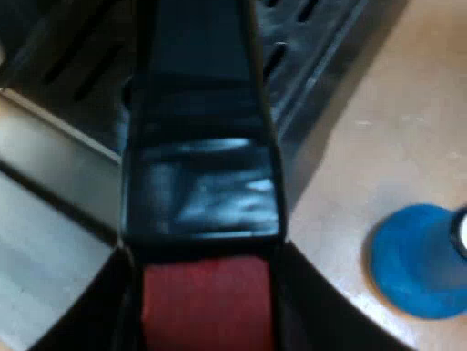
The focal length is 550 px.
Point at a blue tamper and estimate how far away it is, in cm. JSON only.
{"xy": [418, 261], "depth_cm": 22.8}
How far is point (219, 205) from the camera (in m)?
0.09
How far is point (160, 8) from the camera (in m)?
0.10
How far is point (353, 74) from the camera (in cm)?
24.0
